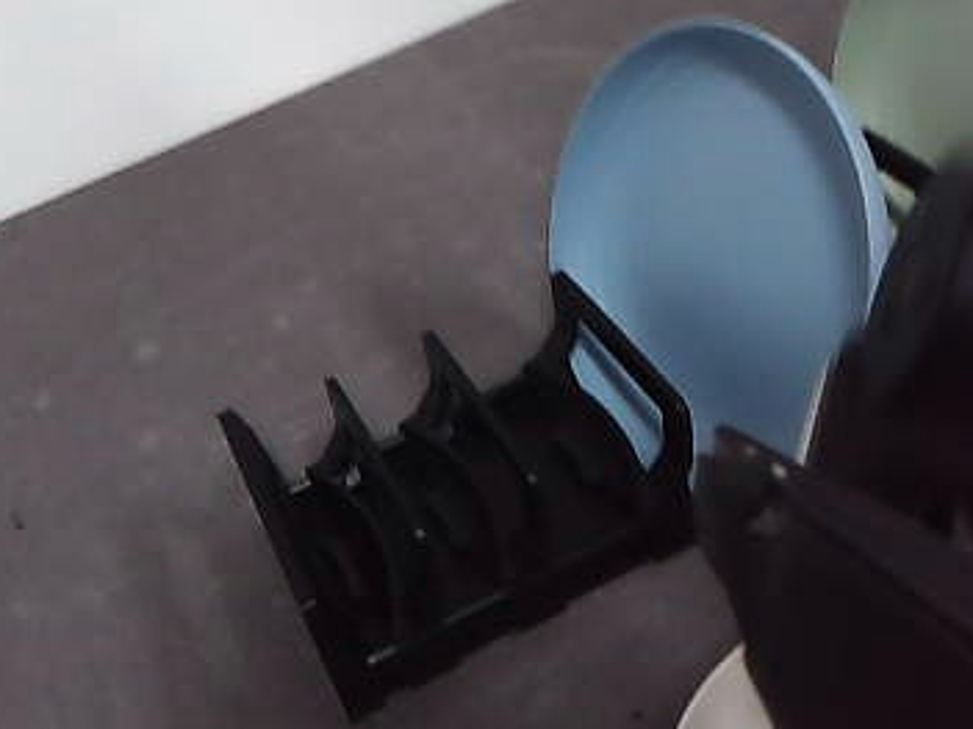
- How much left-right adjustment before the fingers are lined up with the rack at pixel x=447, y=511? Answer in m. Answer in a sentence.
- Seen from the wrist camera, the rack at pixel x=447, y=511 is offset from the fingertips by 0.059 m right.
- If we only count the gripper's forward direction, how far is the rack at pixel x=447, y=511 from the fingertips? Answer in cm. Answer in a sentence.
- Counting only the direction the gripper points, the rack at pixel x=447, y=511 is ahead of the jaw tips by 36.9 cm.
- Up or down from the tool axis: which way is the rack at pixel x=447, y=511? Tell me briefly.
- The gripper should go down.
